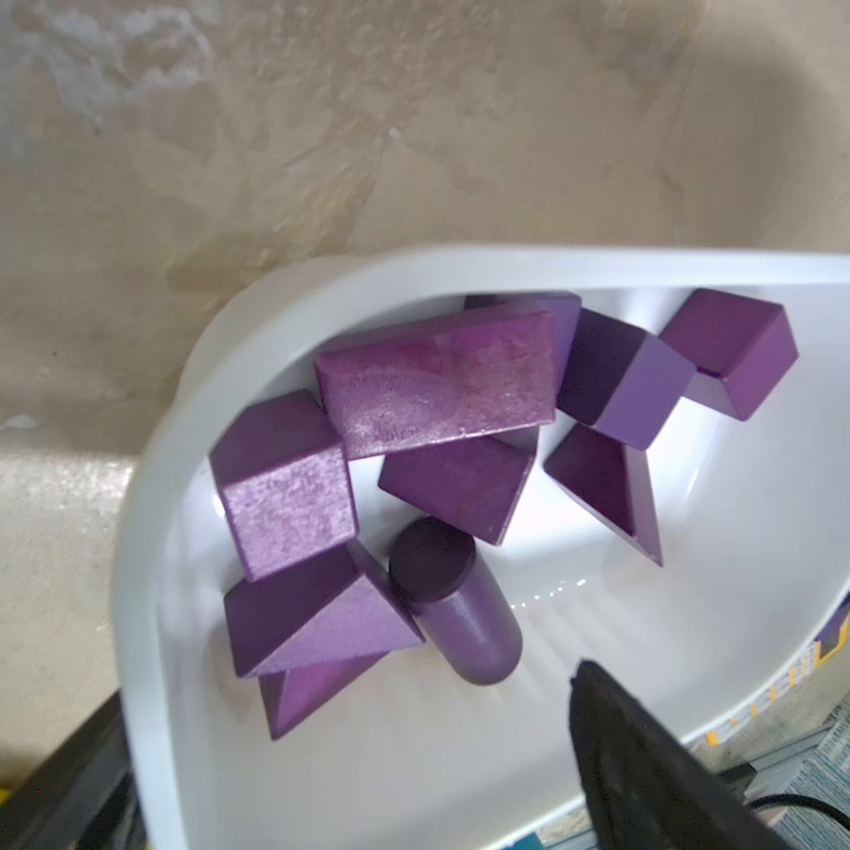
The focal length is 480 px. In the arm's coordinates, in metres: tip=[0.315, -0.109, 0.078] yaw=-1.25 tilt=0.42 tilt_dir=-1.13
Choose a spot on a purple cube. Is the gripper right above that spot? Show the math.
Purple cube: pixel (734, 334)
Going straight down, the gripper lands at: (324, 575)
Offset right in the picture ≈ 0.140 m
Offset up in the picture ≈ 0.044 m
Picture right, in the arm's axes = (cos(yaw), sin(yaw)) = (cos(-1.25), sin(-1.25)) = (0.315, -0.949)
Picture up, in the arm's axes = (-sin(yaw), cos(yaw)) = (0.949, 0.315)
Move = offset right × picture right + offset up × picture up = 0.140 × (0.315, -0.949) + 0.044 × (0.949, 0.315) = (0.086, -0.119) m
Target = tip + move = (0.315, -0.109) + (0.086, -0.119) = (0.401, -0.228) m
Distance to move = √(0.086² + (-0.119)²) = 0.147 m
Lined up (within 0.02 m)? 0.147 ≥ 0.02, so no
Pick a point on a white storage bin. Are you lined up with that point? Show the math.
White storage bin: pixel (687, 635)
Going straight down, the gripper lands at: (324, 575)
Offset right in the picture ≈ 0.153 m
Offset up in the picture ≈ -0.077 m
Picture right, in the arm's axes = (cos(yaw), sin(yaw)) = (cos(-1.25), sin(-1.25)) = (0.315, -0.949)
Picture up, in the arm's axes = (-sin(yaw), cos(yaw)) = (0.949, 0.315)
Move = offset right × picture right + offset up × picture up = 0.153 × (0.315, -0.949) + (-0.077) × (0.949, 0.315) = (-0.025, -0.169) m
Target = tip + move = (0.315, -0.109) + (-0.025, -0.169) = (0.290, -0.278) m
Distance to move = √((-0.025)² + (-0.169)²) = 0.171 m
Lined up (within 0.02 m)? 0.171 ≥ 0.02, so no
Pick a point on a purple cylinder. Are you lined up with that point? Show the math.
Purple cylinder: pixel (450, 594)
Going straight down, the gripper lands at: (324, 575)
Offset right in the picture ≈ 0.038 m
Offset up in the picture ≈ -0.018 m
Picture right, in the arm's axes = (cos(yaw), sin(yaw)) = (cos(-1.25), sin(-1.25)) = (0.315, -0.949)
Picture up, in the arm's axes = (-sin(yaw), cos(yaw)) = (0.949, 0.315)
Move = offset right × picture right + offset up × picture up = 0.038 × (0.315, -0.949) + (-0.018) × (0.949, 0.315) = (-0.005, -0.042) m
Target = tip + move = (0.315, -0.109) + (-0.005, -0.042) = (0.310, -0.151) m
Distance to move = √((-0.005)² + (-0.042)²) = 0.042 m
Lined up (within 0.02 m)? 0.042 ≥ 0.02, so no
